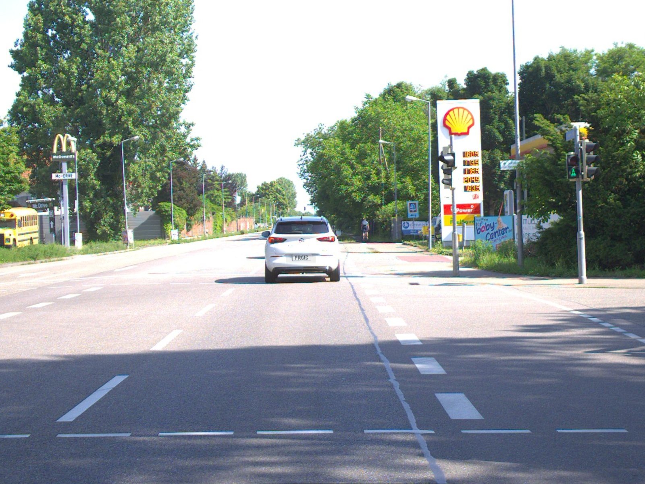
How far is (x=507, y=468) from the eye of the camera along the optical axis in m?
8.59

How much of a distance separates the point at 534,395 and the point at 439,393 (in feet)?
2.82

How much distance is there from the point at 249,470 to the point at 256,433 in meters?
1.55

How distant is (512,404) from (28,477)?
4.65 metres

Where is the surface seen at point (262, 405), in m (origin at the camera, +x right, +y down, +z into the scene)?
(-0.49, 1.34, 11.45)

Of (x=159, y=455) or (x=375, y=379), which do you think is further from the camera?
(x=375, y=379)

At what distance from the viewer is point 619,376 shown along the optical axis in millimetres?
13454

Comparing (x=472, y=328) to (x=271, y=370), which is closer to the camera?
(x=271, y=370)

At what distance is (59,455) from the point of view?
9.23 m

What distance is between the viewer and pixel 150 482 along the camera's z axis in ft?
27.0

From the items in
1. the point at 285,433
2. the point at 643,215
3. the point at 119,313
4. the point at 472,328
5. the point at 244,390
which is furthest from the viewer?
the point at 643,215

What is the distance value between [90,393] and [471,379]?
361 cm

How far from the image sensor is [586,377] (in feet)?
43.7

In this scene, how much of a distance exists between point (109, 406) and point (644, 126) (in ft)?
85.6

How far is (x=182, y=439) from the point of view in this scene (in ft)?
32.1

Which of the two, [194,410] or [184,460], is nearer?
[184,460]

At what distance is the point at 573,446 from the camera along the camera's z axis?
370 inches

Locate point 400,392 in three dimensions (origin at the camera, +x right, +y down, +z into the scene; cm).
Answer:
(69, 132, 1223)

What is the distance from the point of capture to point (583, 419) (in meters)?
10.7

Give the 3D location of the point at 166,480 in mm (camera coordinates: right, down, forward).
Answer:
(-939, 1424, 8318)

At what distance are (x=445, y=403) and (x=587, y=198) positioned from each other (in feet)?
83.4

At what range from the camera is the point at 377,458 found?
351 inches

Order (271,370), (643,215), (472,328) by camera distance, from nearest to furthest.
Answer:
1. (271,370)
2. (472,328)
3. (643,215)
